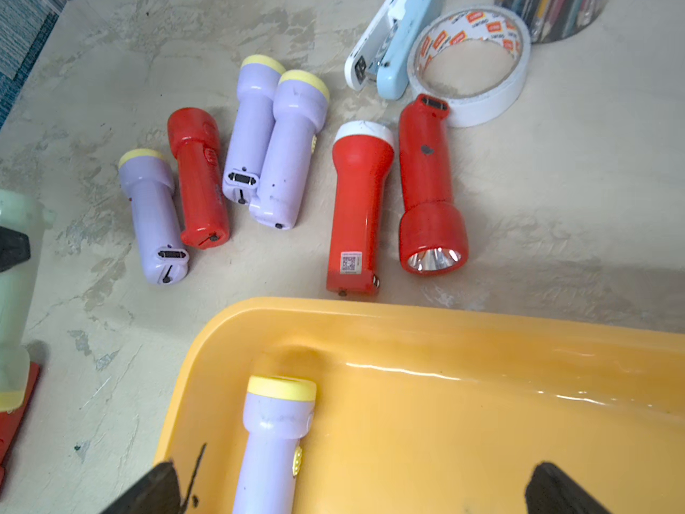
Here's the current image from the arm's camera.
Which sideways direction, as seen in the image, moves the gripper away from the red flashlight near (191, 125)? right
Would you say my fingertips are to the left of the lilac flashlight near (281, 399)? No.
The lilac flashlight near (281, 399) doesn't move, so does the red flashlight near (191, 125) have to travel farther from the camera or closer to the camera to get to it? closer
are my fingertips left of the tape roll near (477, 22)? Yes.
is the tape roll down or up from the lilac flashlight near (281, 399) in the frame up
Answer down or up: on screen, which way is the tape roll from the red flashlight near (191, 125)? up
